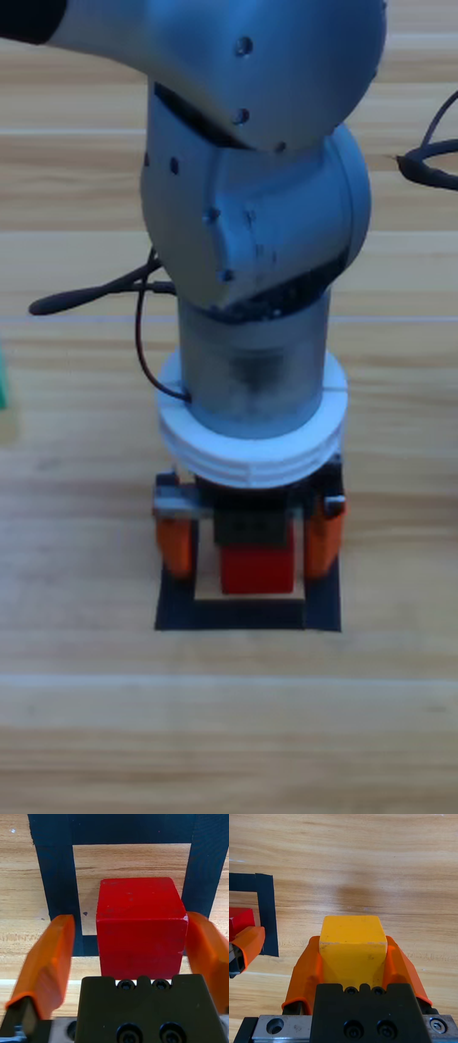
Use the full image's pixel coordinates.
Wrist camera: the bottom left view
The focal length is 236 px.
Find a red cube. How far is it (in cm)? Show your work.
Location: (142, 924)
Endpoints: (97, 929), (187, 927)
Size in pixels = √((187 - 97)² + (929 - 927)²) = 90 px
True size ≈ 3.9 cm
Distance from the camera = focal length × true size / size in pixels = 236 × 3.9 / 90 = 10.2 cm
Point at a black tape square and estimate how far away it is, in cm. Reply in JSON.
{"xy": [128, 823], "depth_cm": 11.7}
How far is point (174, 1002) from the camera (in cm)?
7.2
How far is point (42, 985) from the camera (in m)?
0.096
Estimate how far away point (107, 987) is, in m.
0.077
